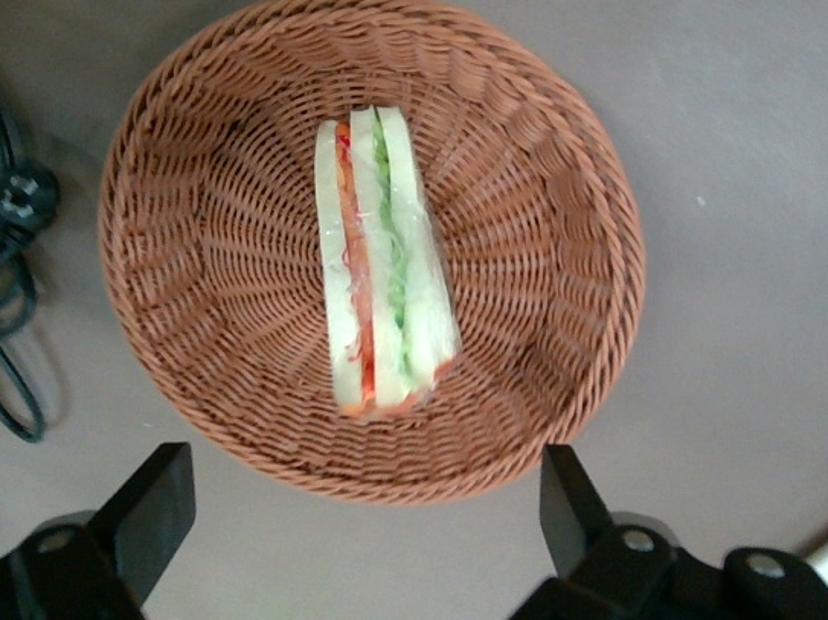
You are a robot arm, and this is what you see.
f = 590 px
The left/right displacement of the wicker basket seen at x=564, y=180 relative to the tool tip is 0.09 meters to the right.
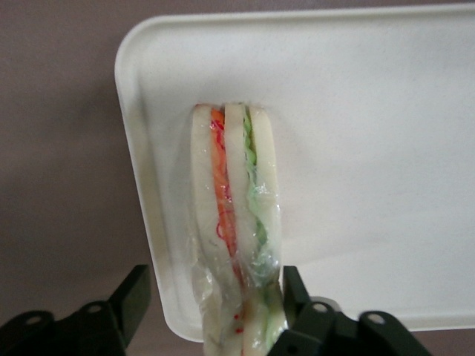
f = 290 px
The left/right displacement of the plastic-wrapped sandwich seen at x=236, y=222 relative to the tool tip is 0.01 meters to the right.
